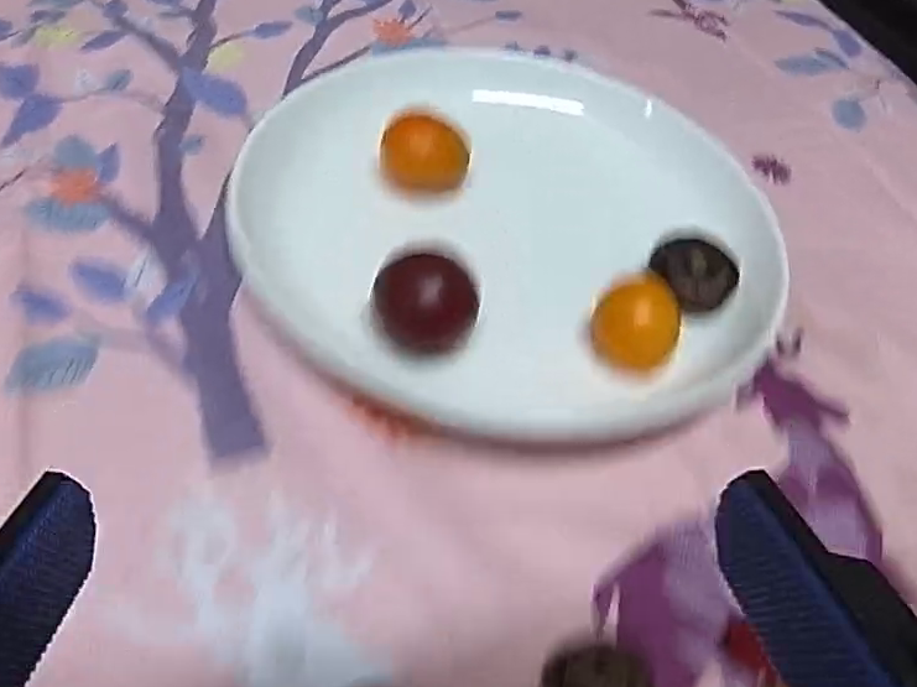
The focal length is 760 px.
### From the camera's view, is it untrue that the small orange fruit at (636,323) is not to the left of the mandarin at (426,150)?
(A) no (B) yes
(A)

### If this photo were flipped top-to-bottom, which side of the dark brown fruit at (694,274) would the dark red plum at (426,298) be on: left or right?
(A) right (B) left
(B)

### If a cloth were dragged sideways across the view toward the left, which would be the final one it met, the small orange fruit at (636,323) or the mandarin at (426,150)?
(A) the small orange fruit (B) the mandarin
(B)

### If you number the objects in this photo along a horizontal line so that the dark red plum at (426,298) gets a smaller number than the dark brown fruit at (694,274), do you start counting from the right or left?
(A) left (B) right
(A)

